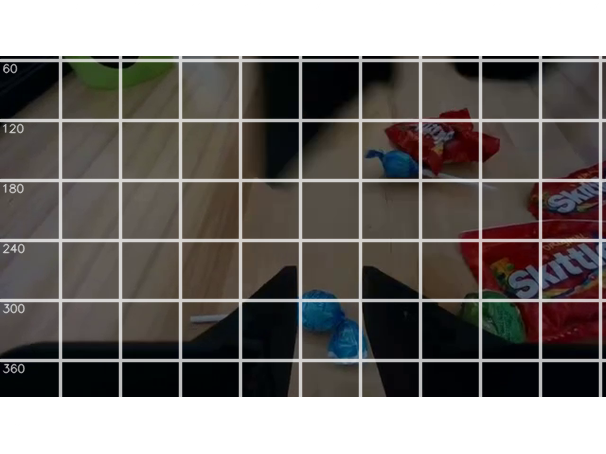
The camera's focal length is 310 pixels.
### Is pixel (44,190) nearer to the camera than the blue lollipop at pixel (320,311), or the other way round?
The blue lollipop at pixel (320,311) is closer.

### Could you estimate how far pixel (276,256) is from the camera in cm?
18.6 centimeters.

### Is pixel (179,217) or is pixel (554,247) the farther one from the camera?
I'd go with pixel (179,217).

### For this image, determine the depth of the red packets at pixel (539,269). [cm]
Approximately 15.5 centimeters.

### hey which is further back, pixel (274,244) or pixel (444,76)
Pixel (444,76) is further.

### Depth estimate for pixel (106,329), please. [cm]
Roughly 16.2 centimeters from the viewpoint.

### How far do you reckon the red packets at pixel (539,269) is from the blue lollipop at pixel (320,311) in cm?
About 11.4 centimeters apart.

